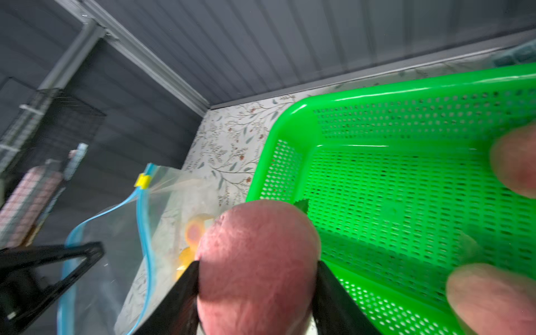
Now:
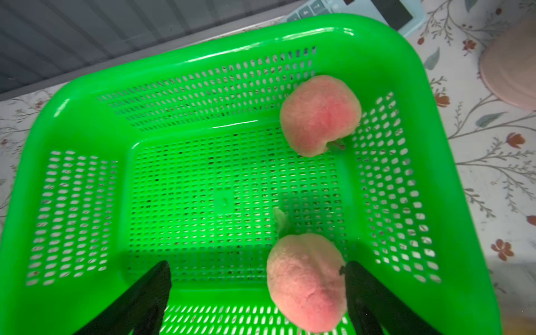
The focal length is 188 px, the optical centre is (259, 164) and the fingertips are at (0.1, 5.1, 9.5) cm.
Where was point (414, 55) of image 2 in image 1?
out of view
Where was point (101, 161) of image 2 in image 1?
[295, 152]
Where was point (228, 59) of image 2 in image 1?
[430, 93]
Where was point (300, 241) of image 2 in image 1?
[506, 273]
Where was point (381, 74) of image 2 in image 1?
out of view
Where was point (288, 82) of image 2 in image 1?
[501, 117]
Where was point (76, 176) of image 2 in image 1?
[284, 158]
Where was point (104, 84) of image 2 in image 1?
[324, 102]
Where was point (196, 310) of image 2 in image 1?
[350, 286]
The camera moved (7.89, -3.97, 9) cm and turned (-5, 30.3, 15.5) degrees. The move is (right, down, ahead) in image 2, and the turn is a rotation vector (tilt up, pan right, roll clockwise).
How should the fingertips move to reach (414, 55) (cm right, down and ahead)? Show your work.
Match in image 1: out of view, so can't triangulate
Depth ≈ 13.8 cm
Right of the camera ≈ 11.4 cm
Down from the camera ≈ -7.5 cm
From the fingertips = (right, down, depth) - fingertips = (11.4, -7.5, 13.8) - (0.1, 5.1, 9.5) = (11.3, -12.6, 4.3) cm
If I closed now, would that point be between the fingertips? no
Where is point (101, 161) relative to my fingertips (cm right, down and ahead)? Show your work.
Match in image 1: (295, 152)
Lens distortion: small
Without the rotation = (295, 152) rotated by (5, -30.3, -15.5) degrees = (186, 139)
Parallax in x = 186 - 101 = 85 px
Pixels from centre = 186 - 259 = -73 px
Depth = (focal length · move right - pixels from centre · move ahead) / parallax = (188 · 7.89 - (-73) · 9) / 85 = (1483.32 - (-657)) / 85 = 2140.32 / 85 = 25.2 cm
Right of the camera = (x - centre x) · depth / focal length = (101 - 259) · 25.2 / 188 = -21.2 cm
Down from the camera = (y - centre y) · depth / focal length = (161 - 164) · 25.2 / 188 = -0.4 cm
From the fingertips = (right, down, depth) - fingertips = (-21.2, -0.4, 25.2) - (0.1, 5.1, 9.5) = (-21.3, -5.5, 15.7) cm
If I closed now, would that point be between the fingertips? no
